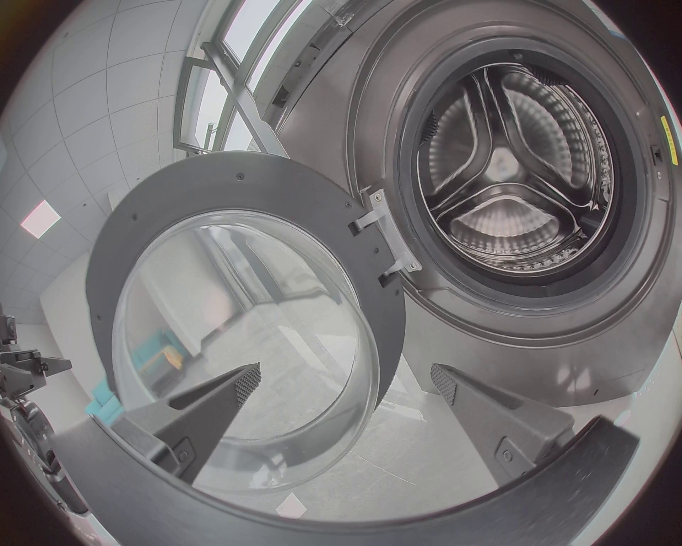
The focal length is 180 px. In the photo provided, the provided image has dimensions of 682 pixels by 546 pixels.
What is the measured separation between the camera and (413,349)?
360mm

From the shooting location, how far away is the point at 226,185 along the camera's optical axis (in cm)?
15.6

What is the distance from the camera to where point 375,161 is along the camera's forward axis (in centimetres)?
21.1

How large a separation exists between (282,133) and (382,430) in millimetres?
731

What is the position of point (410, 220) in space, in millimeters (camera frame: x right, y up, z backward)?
(86, 66, -219)

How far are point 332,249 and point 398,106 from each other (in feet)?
0.56

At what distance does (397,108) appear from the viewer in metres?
0.15

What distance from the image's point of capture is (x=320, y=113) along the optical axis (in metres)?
0.21

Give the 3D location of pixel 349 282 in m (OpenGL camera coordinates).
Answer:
(0.009, -0.011, -0.212)

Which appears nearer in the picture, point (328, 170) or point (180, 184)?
point (180, 184)

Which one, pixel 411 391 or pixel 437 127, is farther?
pixel 411 391

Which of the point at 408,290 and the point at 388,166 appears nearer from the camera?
the point at 388,166

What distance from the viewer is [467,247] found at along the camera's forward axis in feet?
0.87

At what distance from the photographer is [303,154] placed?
270 millimetres

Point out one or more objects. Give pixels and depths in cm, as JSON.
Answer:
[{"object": "door", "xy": [242, 185], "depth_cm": 16.3}]

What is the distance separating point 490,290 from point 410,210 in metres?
0.15

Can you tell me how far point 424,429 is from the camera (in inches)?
14.06

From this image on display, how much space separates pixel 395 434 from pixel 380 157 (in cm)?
60.6
